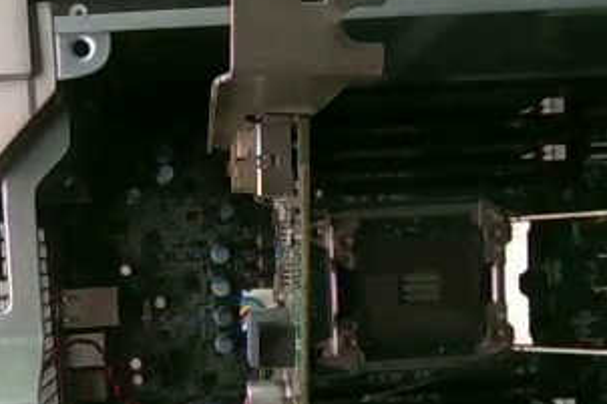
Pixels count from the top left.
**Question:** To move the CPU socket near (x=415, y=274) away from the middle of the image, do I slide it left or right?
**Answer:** right

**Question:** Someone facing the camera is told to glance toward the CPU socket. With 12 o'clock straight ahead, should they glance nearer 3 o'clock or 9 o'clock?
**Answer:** 9 o'clock

